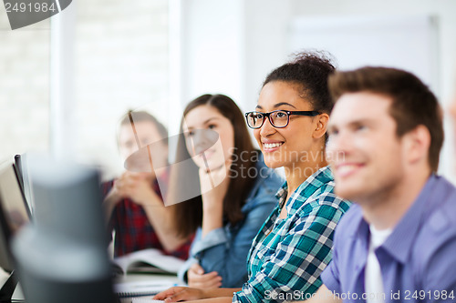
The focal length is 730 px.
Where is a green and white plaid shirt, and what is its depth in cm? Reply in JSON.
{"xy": [295, 243], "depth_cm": 156.2}
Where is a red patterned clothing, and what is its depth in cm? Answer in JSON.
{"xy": [136, 227], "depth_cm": 245.1}
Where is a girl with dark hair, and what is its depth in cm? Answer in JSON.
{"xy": [301, 191], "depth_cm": 165.9}
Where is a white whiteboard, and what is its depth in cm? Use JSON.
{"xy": [373, 43], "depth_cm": 389.9}
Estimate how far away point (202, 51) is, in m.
3.804
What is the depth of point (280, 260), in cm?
157.3
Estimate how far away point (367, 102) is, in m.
1.286
